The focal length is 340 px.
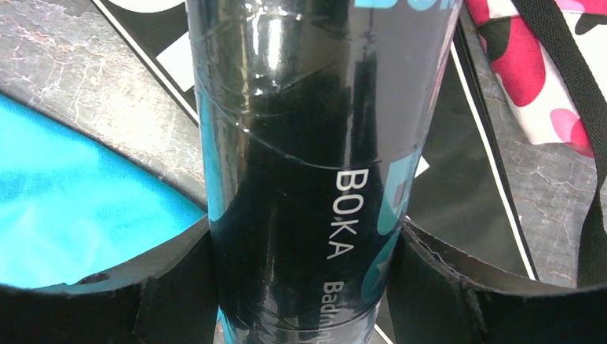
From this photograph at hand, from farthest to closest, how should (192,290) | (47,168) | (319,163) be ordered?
(47,168)
(192,290)
(319,163)

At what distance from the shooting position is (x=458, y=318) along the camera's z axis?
6.7 cm

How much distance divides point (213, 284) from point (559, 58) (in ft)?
0.773

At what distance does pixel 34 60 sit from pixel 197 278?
8.96 inches

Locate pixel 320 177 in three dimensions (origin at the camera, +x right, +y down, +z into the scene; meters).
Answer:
(0.004, 0.001, 0.071)

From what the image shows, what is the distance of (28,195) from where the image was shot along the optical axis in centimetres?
22.9

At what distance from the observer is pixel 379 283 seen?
10.6cm

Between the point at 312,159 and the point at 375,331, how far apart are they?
0.823 ft

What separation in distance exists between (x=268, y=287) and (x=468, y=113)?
20.6 cm

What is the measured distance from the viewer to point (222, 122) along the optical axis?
7.4cm

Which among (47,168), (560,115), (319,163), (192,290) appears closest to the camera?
(319,163)

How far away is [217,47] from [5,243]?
258 millimetres

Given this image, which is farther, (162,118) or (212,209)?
(162,118)

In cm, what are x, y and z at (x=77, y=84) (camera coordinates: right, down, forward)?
(-15.5, -6.0, 23.4)

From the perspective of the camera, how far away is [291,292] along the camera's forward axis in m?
0.091

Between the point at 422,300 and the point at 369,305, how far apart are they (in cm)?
2.4

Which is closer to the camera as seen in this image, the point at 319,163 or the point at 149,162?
the point at 319,163

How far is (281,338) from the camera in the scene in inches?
4.05

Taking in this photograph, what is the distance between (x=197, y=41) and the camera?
6.9 cm

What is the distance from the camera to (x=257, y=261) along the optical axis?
0.294 ft

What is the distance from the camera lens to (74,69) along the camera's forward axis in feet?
0.764

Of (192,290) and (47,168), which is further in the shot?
(47,168)

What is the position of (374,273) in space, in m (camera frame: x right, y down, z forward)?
(0.021, 0.030, 0.098)
